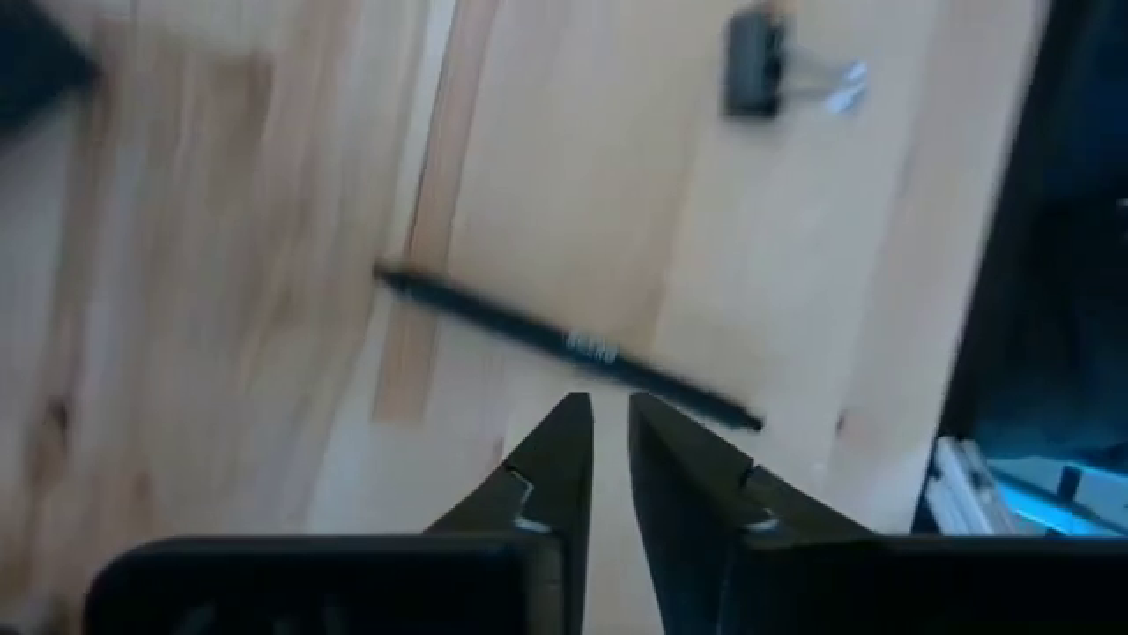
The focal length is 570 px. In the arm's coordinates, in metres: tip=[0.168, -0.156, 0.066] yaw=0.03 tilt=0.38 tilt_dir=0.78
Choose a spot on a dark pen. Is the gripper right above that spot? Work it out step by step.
Dark pen: at (564, 344)
Spot straight below the gripper: (525, 355)
Error right in the picture ≈ 0.013 m
Error up in the picture ≈ 0.004 m
Picture right, in the arm's axes = (cos(yaw), sin(yaw)) = (cos(0.03), sin(0.03)) = (1.000, 0.030)
Picture up, in the arm's axes = (-sin(yaw), cos(yaw)) = (-0.030, 1.000)
Move = error right × picture right + error up × picture up = 0.013 × (1.000, 0.030) + 0.004 × (-0.030, 1.000) = (0.013, 0.004) m
Goal = tip + move = (0.168, -0.156) + (0.013, 0.004) = (0.181, -0.152) m
Length of the move = √(0.013² + 0.004²) = 0.014 m
Lined up (within 0.02 m)? 0.014 < 0.02, so yes
